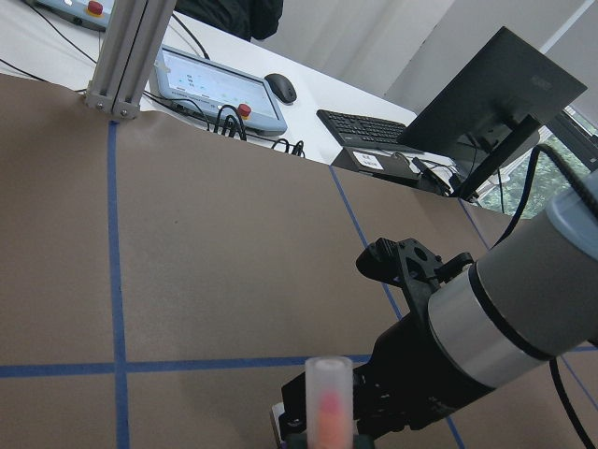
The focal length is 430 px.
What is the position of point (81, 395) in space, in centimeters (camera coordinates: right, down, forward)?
(-17.7, 13.8, 35.3)

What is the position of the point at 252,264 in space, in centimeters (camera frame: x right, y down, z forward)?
(-5.9, 4.8, 55.5)

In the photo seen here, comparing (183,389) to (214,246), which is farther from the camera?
(214,246)

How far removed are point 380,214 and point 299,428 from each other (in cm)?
51.5

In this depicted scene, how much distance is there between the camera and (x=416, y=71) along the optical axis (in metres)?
2.36

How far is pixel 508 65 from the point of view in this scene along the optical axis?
0.94m

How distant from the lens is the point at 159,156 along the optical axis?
1.967 ft

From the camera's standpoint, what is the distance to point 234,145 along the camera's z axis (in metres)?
0.72

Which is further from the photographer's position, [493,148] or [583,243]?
[493,148]

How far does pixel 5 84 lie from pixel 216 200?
29.6 cm

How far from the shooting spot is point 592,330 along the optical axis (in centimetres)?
24.9

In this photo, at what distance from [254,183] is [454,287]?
1.412 feet

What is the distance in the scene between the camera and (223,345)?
0.45 metres

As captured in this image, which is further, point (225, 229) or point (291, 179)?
point (291, 179)

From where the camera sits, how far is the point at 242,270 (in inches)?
21.21

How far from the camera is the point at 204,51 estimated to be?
1123 mm

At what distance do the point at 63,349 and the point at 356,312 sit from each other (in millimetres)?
361

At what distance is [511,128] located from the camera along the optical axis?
1099mm

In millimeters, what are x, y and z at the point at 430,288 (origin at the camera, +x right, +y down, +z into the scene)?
(100, 47, 330)

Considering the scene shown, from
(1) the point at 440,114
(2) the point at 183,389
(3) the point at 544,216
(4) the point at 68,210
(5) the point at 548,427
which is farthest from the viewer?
(1) the point at 440,114

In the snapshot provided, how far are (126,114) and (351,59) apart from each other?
221.5 centimetres

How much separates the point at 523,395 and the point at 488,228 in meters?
0.47

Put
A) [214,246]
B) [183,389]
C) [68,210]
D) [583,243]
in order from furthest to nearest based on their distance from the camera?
[214,246], [68,210], [183,389], [583,243]
